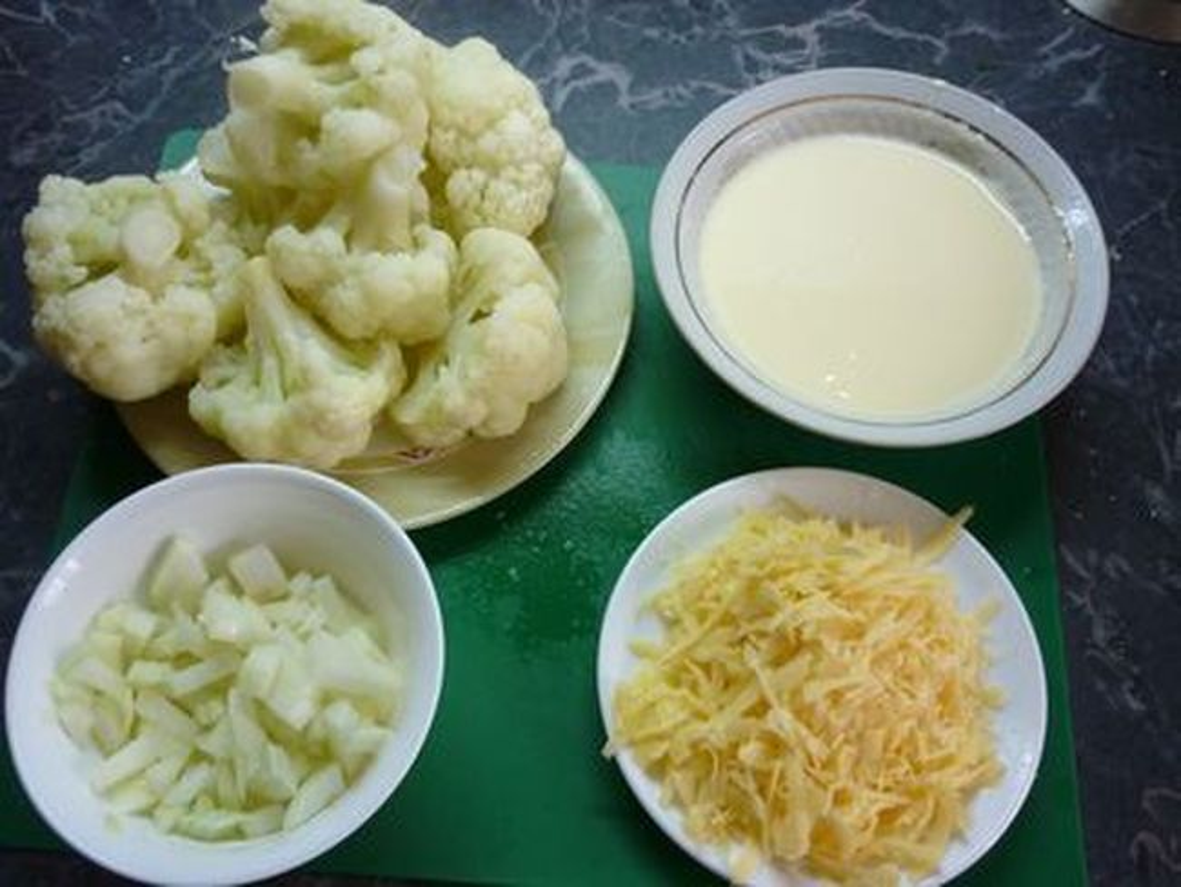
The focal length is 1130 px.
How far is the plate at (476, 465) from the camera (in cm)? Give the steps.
Opposite edges: (161, 472), (620, 216)
Actual span ≈ 24.0 cm
Apparent span = √((620 − 161)² + (472 − 216)²) = 526 px
Depth = focal length × actual span ÷ apparent span = 1130 × 24.0 ÷ 526 = 51.6 cm
